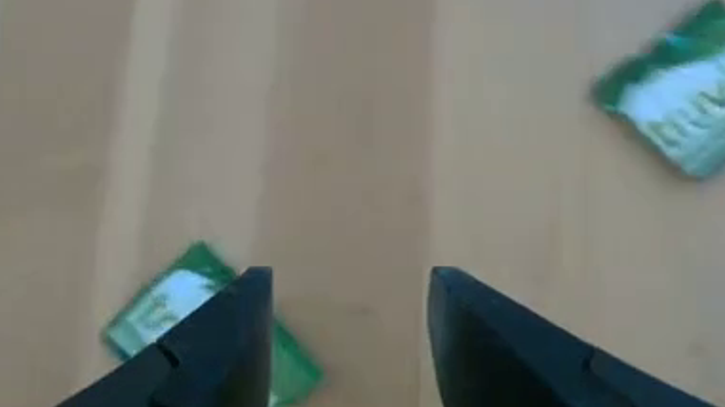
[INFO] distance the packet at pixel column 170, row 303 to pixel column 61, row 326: 3.1 centimetres
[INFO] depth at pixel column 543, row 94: 19.0 centimetres
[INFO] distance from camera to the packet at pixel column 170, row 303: 16.6 centimetres
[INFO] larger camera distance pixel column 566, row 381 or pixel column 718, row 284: Pixel column 718, row 284
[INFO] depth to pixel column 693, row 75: 19.3 centimetres
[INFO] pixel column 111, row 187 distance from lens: 17.3 centimetres
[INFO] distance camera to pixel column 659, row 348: 17.5 centimetres
